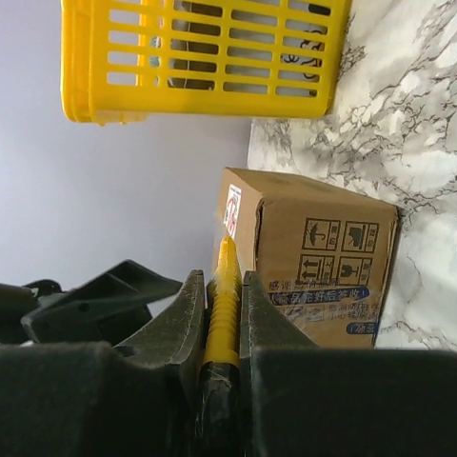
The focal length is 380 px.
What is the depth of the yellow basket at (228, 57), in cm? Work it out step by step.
Actual span ≈ 24.7 cm
Opposite edges: (62, 62), (339, 62)
Span in the image = 339 − 62 = 277 px
Distance = focal length × actual span ÷ span in the image = 380 × 24.7 ÷ 277 = 33.9 cm
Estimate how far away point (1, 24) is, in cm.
74.7
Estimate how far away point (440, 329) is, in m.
0.20
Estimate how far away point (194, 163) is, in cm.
88.0
